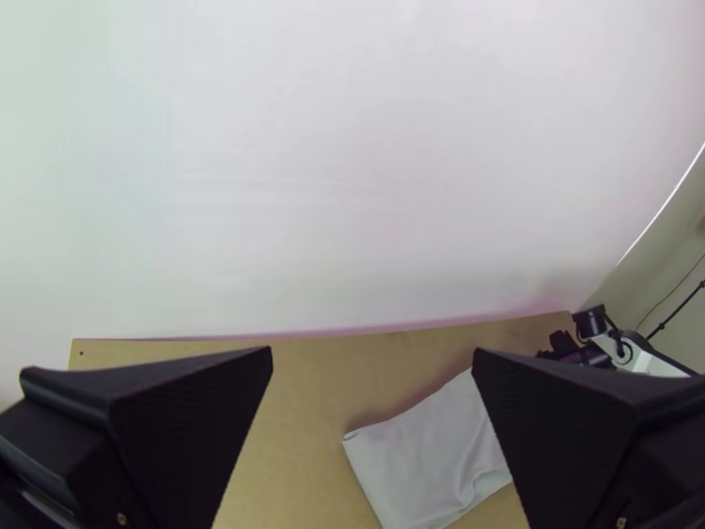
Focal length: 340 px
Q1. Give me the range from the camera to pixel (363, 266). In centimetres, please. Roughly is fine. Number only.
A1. 50

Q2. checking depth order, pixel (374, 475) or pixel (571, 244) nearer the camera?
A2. pixel (374, 475)

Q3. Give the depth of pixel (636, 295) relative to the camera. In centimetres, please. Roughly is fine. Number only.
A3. 129

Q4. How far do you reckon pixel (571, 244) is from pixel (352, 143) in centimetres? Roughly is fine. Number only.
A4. 60

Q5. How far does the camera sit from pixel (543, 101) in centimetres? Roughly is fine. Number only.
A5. 36

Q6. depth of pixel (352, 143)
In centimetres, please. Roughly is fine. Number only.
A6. 35

